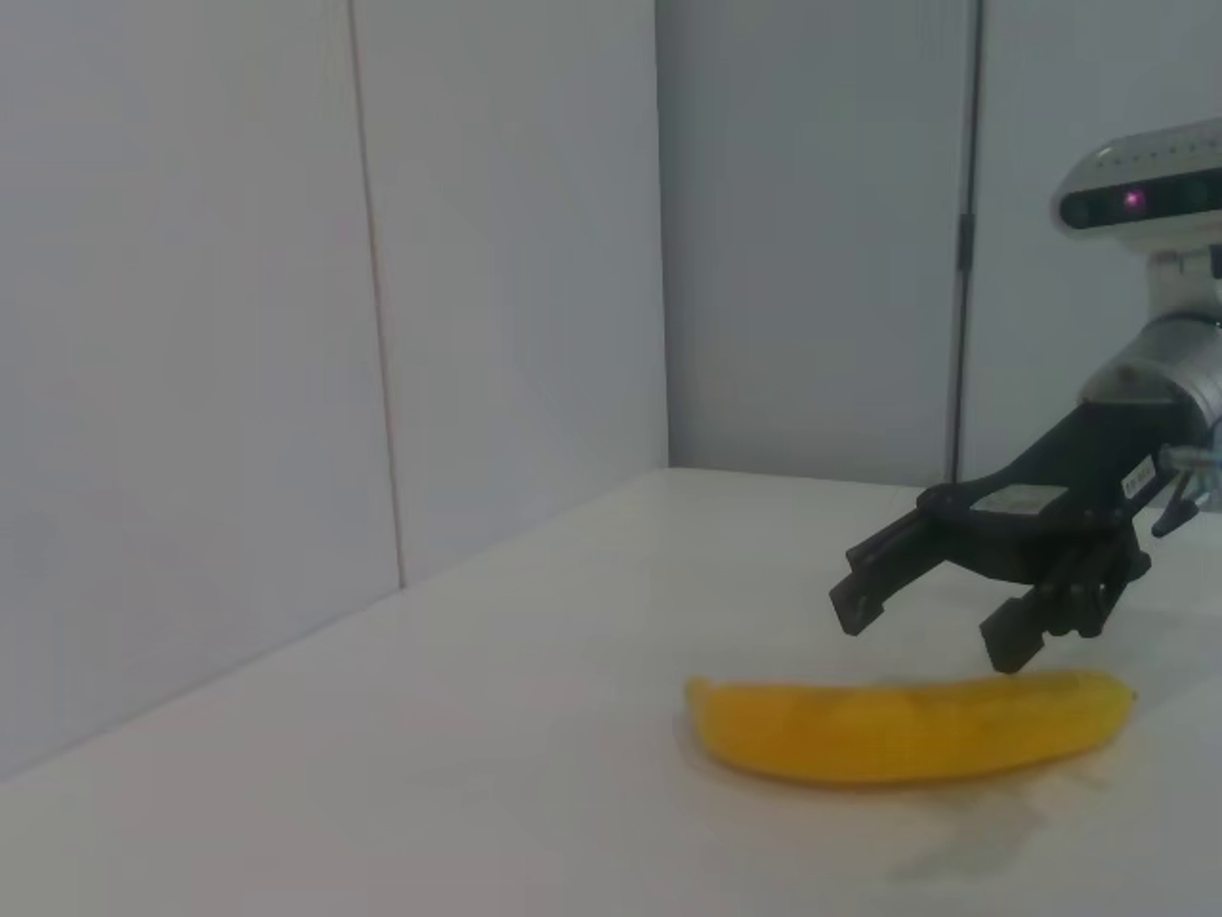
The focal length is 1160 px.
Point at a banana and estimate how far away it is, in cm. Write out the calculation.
Pixel: (804, 734)
Edge pixels: (698, 733), (1124, 724)
Size in pixels = √((1124 - 698)² + (733 - 724)²) = 426 px
True size ≈ 17.8 cm
Depth = focal length · true size / size in pixels = 1160 · 17.8 / 426 = 48.5 cm
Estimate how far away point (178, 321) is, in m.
0.549
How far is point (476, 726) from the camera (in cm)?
52.5
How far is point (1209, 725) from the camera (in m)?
0.497
